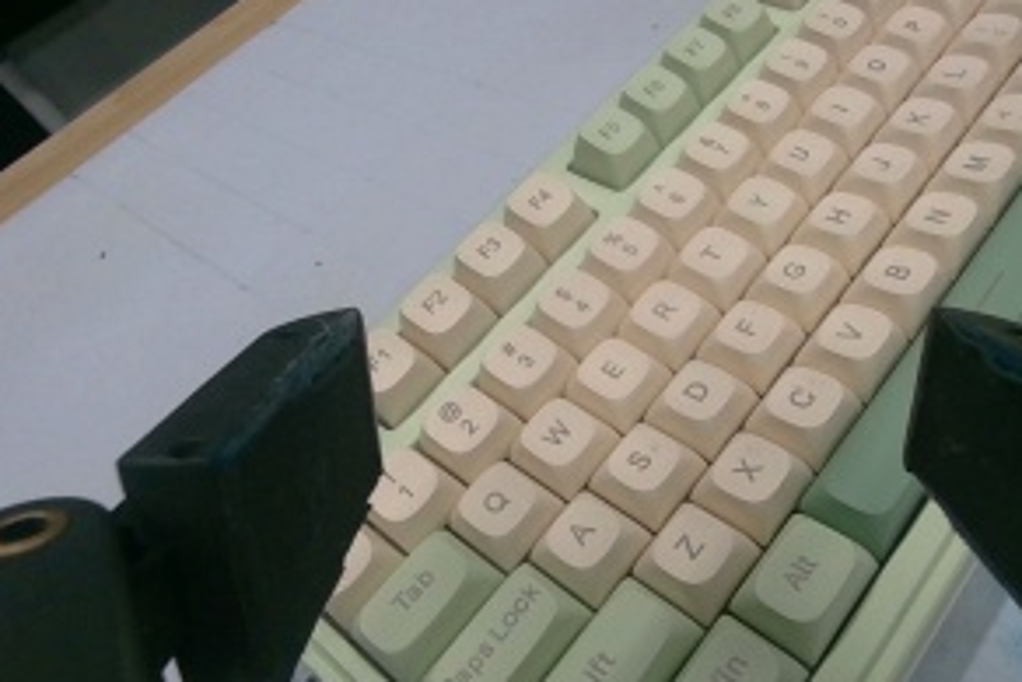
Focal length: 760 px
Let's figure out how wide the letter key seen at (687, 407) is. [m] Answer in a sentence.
The real width of the letter key seen at (687, 407) is roughly 0.016m.
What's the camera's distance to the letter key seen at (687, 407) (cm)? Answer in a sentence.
The depth of the letter key seen at (687, 407) is 15.5cm.
